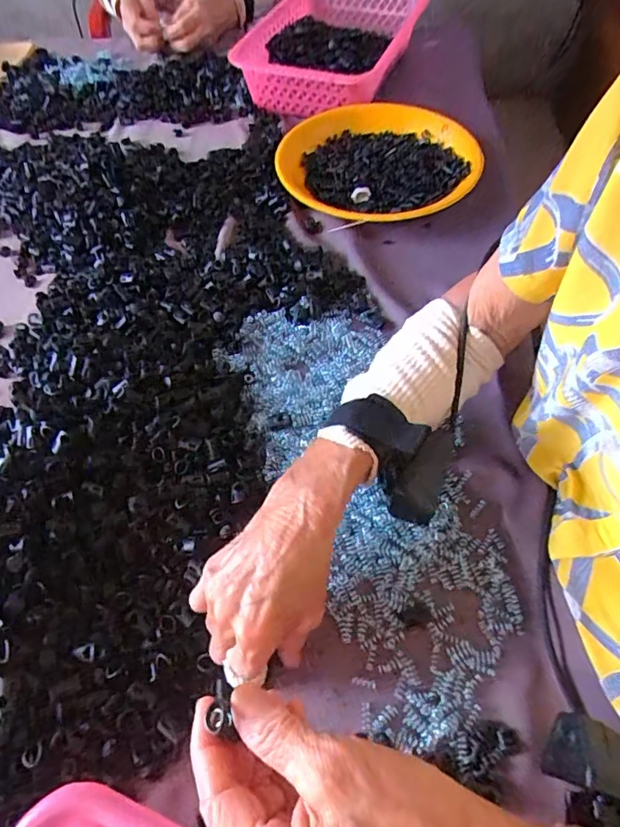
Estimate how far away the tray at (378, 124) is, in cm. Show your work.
Edges: (274, 162), (484, 162)
Actual span ≈ 26.1 cm
Apparent span = 484 - 274 = 210 px
Focal length ≈ 500 px
Distance from the camera = focal length × actual span / apparent span = 500 × 26.1 / 210 = 62.1 cm
